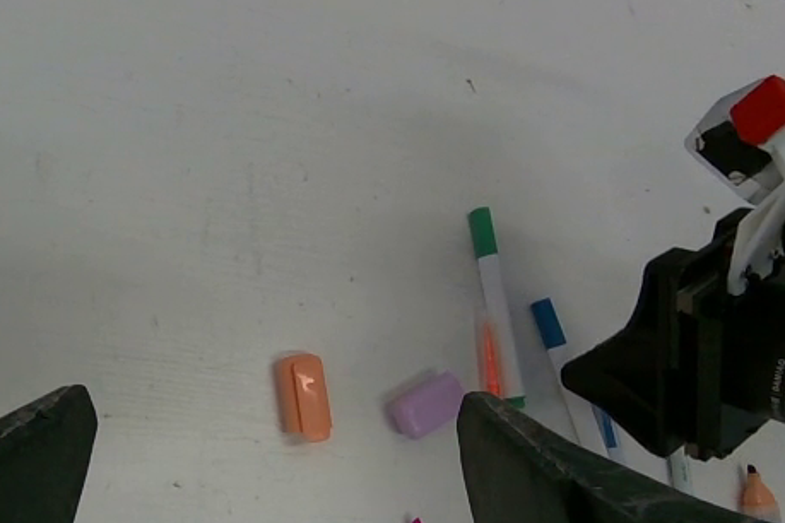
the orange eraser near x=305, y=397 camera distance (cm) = 34.1
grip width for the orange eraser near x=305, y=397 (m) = 0.026
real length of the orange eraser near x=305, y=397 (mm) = 44
